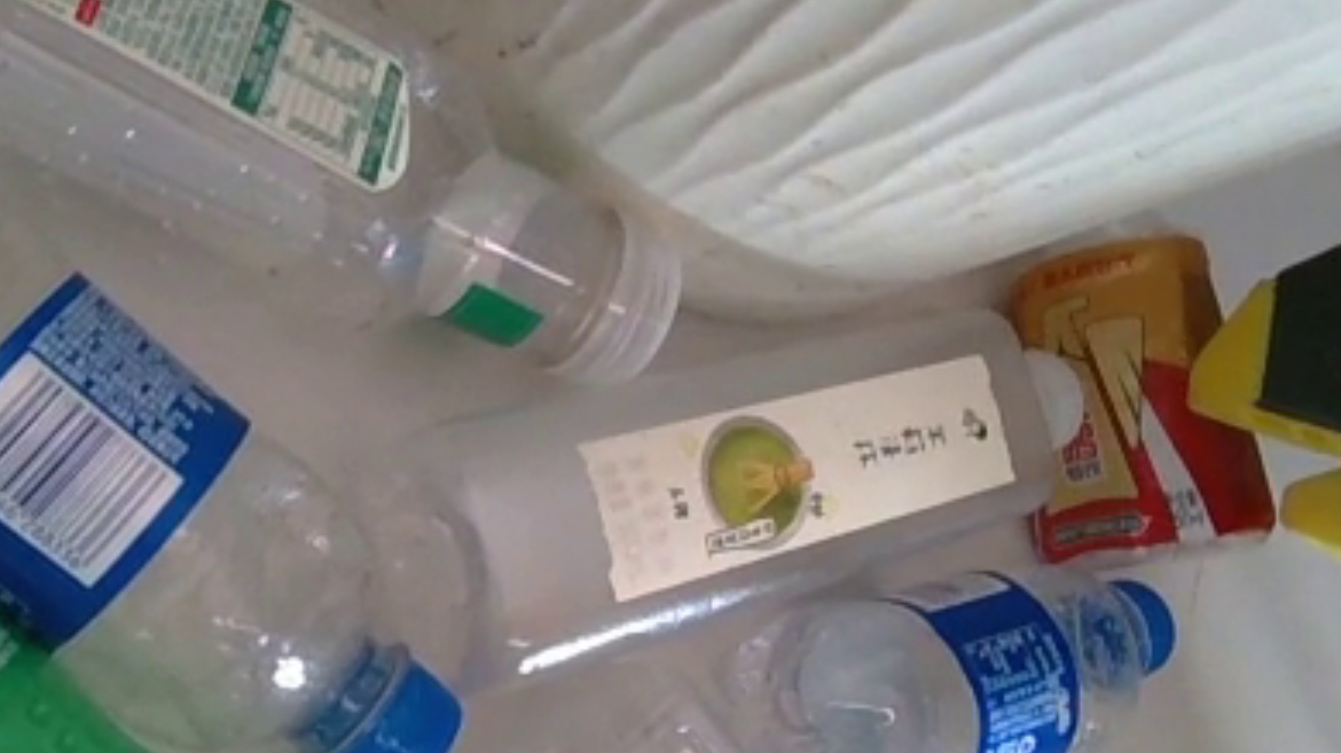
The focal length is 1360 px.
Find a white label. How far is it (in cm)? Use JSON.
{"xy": [730, 489], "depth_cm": 28.9}
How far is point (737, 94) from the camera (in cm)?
26.5
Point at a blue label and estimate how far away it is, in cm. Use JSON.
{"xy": [80, 441], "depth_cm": 22.3}
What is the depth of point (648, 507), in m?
0.277
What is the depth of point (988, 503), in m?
0.333
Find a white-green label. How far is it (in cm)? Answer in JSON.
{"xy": [232, 42], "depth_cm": 24.6}
